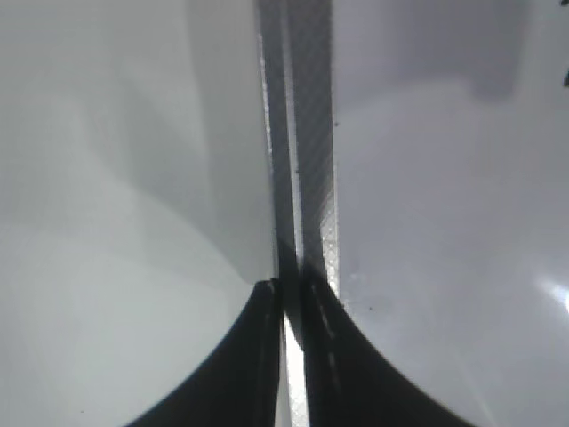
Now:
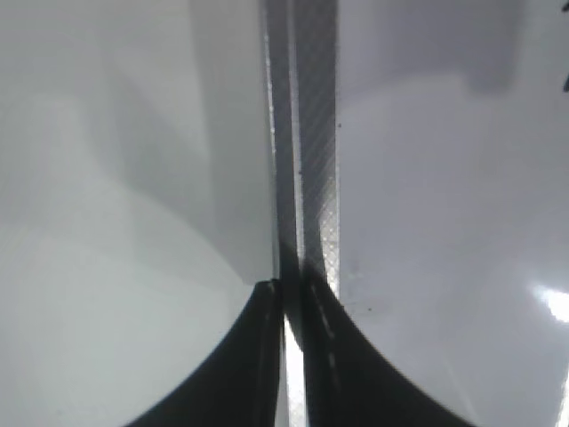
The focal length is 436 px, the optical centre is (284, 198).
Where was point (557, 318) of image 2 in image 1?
out of view
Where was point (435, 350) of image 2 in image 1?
[458, 349]
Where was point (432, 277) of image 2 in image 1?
[455, 275]
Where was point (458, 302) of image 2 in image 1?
[481, 300]
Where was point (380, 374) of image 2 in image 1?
on the gripper
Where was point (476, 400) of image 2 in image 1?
[501, 400]
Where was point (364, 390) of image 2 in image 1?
on the gripper
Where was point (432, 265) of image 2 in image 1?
[455, 262]
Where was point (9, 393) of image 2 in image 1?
[33, 392]
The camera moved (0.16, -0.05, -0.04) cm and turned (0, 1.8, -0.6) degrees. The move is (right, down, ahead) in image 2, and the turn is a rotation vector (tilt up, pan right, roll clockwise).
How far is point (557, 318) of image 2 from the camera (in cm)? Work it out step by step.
In image 1: out of view, so can't triangulate
Depth ≈ 13.5 cm
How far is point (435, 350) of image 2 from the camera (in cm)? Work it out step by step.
In image 1: (458, 349)
Lens distortion: small
Without the rotation = (458, 349) rotated by (0, -1.8, 0.6) degrees = (441, 349)
Disparity in x = 441 − 435 = 6 px, too small to triangulate
Depth ≈ 13.5 cm
